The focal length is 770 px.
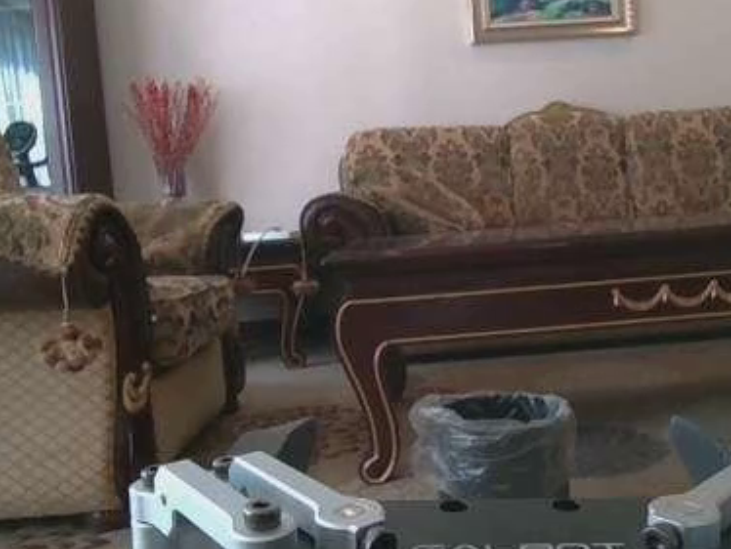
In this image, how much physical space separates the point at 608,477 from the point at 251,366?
5.759 ft

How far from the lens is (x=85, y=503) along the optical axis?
155.0cm

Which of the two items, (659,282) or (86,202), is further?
(659,282)

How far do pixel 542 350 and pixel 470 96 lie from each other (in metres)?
1.473

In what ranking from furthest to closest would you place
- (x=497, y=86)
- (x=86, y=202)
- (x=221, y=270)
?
1. (x=497, y=86)
2. (x=221, y=270)
3. (x=86, y=202)

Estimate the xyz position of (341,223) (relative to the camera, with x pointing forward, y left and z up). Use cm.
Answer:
(285.3, 8.4, 18.6)

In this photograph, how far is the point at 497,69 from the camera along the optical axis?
3.651 meters

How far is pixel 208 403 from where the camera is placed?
2167mm

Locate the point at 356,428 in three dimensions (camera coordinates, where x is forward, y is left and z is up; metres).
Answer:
(2.125, 0.020, -0.421)

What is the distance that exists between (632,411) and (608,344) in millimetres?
843

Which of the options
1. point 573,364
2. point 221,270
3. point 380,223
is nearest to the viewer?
point 221,270

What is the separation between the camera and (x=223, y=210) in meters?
2.295

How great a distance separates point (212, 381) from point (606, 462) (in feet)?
3.592

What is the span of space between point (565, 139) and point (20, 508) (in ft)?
8.572

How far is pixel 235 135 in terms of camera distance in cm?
376.9

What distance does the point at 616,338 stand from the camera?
9.337 feet

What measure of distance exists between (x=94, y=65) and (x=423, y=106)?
1539 millimetres

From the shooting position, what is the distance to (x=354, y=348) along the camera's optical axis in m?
1.672

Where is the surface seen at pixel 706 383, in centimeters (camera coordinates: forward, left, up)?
(219.5, -101.2, -32.7)

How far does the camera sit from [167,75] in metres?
3.767

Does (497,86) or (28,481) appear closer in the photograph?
(28,481)

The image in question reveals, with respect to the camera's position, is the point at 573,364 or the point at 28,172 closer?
the point at 573,364

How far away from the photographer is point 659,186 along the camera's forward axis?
3295mm
